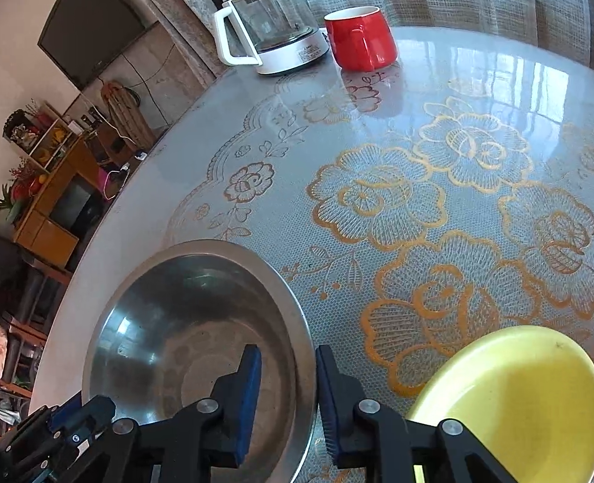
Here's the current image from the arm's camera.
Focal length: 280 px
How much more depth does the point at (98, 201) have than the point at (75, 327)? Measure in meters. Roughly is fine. That's about 2.09 m.
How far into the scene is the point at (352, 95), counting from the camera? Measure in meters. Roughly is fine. I'd say 0.30 m.
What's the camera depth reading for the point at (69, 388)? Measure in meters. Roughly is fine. Roughly 0.22 m from the viewpoint.
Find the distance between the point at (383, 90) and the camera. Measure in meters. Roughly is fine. Maybe 0.29 m.
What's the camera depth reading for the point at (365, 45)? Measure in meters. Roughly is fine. Roughly 0.29 m.
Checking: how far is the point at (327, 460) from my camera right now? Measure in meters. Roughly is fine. Roughly 0.12 m from the viewpoint.
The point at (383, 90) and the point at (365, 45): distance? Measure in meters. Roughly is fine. It's about 0.07 m.
